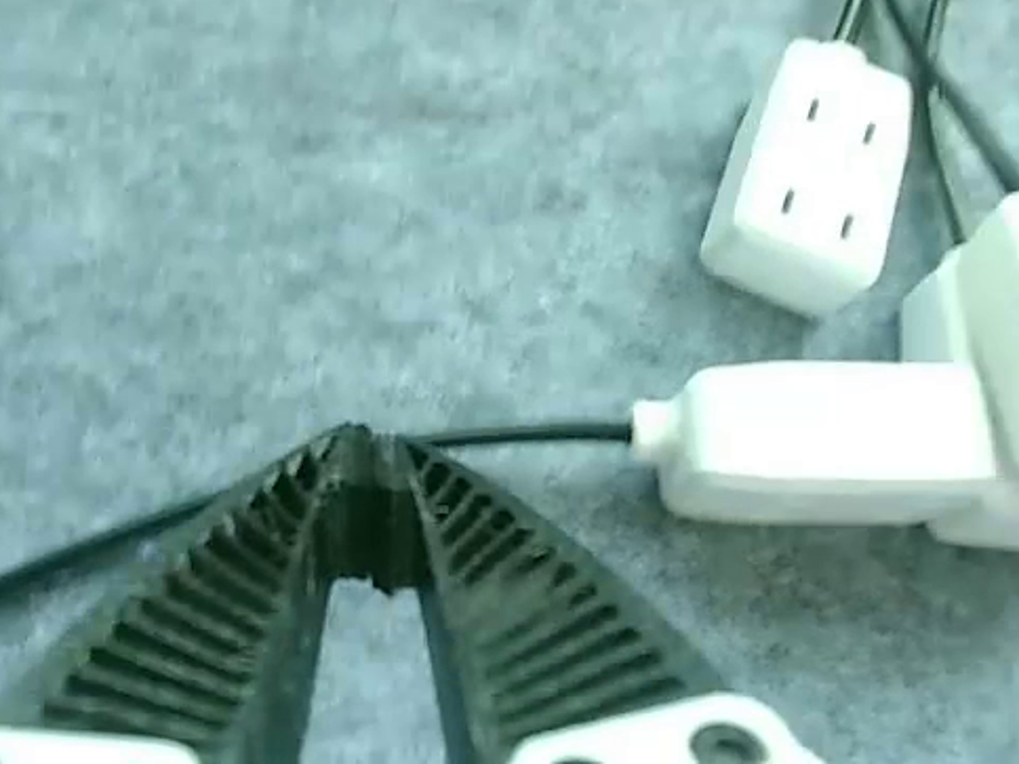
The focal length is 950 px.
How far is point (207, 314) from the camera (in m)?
0.177
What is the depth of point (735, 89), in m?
0.211
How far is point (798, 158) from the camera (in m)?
0.181
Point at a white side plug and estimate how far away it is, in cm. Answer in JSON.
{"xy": [803, 211], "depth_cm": 17.7}
